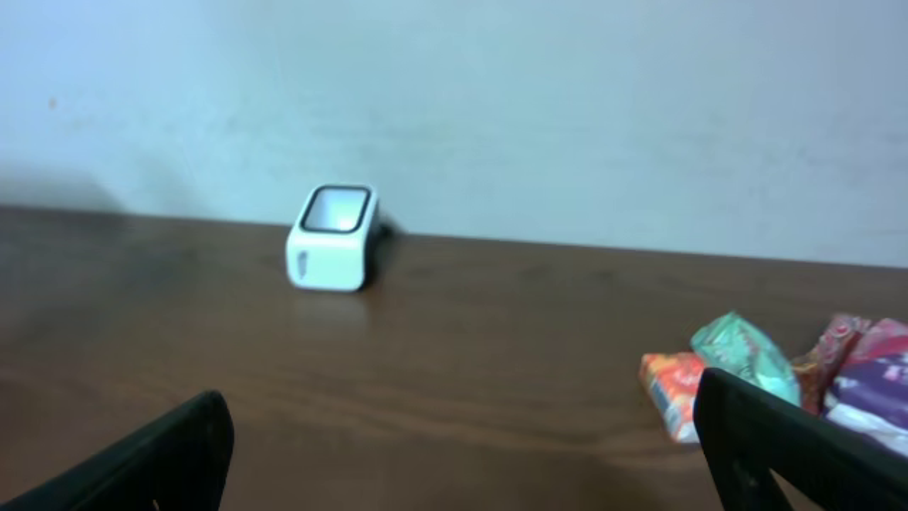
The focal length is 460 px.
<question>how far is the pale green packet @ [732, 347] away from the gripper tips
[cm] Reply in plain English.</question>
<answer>The pale green packet @ [732, 347] lies roughly 36.1 cm from the fingertips.</answer>
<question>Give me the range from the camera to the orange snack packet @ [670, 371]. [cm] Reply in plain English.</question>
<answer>In this image, the depth of the orange snack packet @ [670, 371] is roughly 37.4 cm.</answer>
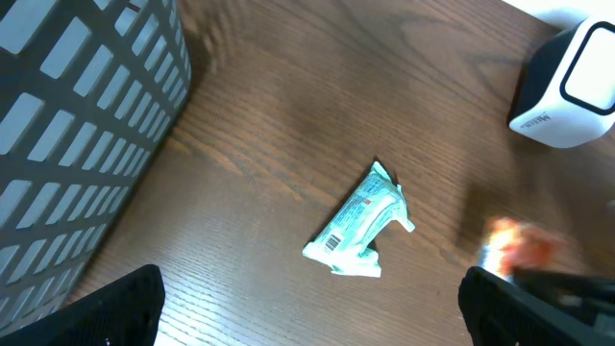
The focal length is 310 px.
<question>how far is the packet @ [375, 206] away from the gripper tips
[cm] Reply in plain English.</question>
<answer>The packet @ [375, 206] lies roughly 22.9 cm from the fingertips.</answer>
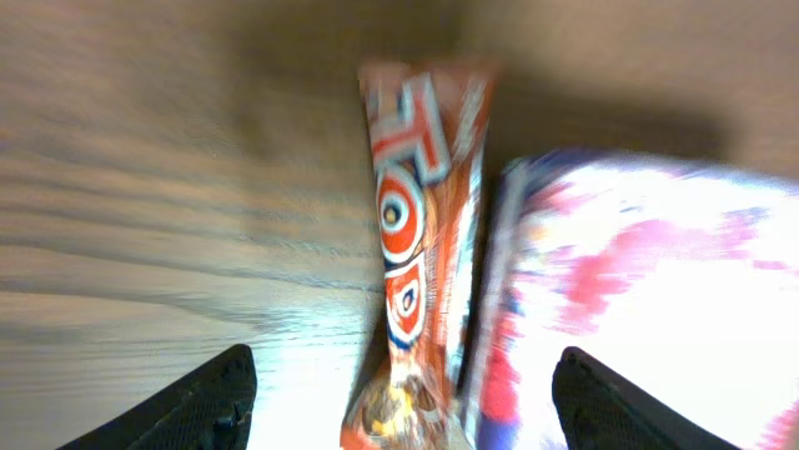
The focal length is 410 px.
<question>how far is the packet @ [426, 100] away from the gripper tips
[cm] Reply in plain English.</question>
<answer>The packet @ [426, 100] lies roughly 7.8 cm from the fingertips.</answer>
